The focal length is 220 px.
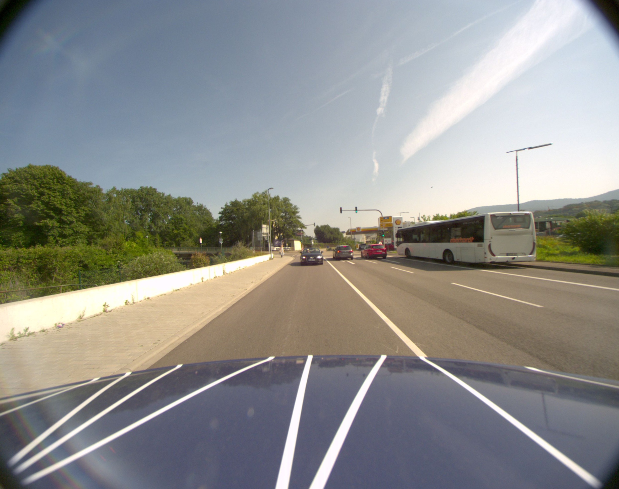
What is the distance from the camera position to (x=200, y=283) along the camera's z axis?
9.39 meters

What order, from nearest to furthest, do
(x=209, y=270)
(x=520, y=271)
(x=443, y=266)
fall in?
(x=209, y=270)
(x=520, y=271)
(x=443, y=266)

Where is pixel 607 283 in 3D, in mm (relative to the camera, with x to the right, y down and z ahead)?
(10626, 1300, 7791)

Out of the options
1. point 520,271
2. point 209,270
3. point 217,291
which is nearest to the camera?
point 217,291

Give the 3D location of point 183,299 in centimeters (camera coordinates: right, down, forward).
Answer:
(-413, 170, 707)

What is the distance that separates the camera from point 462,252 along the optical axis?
513 inches

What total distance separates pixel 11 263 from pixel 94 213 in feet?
128

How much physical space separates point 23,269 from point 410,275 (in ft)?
81.0

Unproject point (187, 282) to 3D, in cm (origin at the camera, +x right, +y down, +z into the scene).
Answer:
(-486, 139, 859)

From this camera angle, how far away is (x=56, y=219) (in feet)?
125

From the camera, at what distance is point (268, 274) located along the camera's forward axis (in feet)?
39.9

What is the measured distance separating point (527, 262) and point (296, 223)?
56.4 metres

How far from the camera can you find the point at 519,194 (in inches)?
867

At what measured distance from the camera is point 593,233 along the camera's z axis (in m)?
12.5

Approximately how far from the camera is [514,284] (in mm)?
8097

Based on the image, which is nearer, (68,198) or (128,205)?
(68,198)

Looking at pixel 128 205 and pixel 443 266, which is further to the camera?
pixel 128 205

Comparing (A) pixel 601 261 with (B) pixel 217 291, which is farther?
(A) pixel 601 261

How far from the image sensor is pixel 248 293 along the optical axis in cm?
791

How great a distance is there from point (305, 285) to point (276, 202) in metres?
51.5

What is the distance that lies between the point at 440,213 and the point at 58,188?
226 ft

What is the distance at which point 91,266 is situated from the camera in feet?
62.4

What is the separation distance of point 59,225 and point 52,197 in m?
5.07
